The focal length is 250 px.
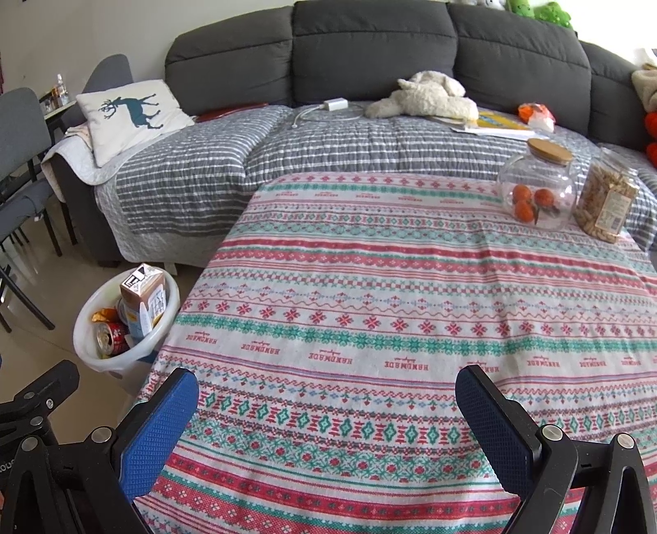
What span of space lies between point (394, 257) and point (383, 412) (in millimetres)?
184

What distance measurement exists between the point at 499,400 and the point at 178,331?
283mm

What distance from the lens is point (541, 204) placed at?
381 millimetres

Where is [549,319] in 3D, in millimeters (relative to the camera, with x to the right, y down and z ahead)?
(251, 51, 272)

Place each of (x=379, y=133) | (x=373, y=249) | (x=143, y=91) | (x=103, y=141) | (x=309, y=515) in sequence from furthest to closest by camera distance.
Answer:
1. (x=143, y=91)
2. (x=103, y=141)
3. (x=379, y=133)
4. (x=373, y=249)
5. (x=309, y=515)

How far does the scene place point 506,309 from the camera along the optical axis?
290 millimetres

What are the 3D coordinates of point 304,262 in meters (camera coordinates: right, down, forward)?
(-0.025, -0.014, 0.344)

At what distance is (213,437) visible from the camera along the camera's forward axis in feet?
0.675

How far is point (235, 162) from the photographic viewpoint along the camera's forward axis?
0.608 metres

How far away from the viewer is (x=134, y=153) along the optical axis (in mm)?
690

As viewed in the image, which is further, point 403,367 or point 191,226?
point 191,226

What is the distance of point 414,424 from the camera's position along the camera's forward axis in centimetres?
21.2

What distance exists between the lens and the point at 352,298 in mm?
305

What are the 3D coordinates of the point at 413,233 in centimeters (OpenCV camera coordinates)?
(11.3, -5.5, 38.4)

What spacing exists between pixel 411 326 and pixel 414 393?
0.069 m

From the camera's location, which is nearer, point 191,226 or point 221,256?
point 221,256

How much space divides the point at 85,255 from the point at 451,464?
145.3cm

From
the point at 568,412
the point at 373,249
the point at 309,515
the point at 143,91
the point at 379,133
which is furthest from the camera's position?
the point at 143,91

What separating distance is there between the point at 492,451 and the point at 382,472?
0.148 m

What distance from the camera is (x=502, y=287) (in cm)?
31.4

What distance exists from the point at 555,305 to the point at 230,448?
0.371 m

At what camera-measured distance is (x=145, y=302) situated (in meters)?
0.257
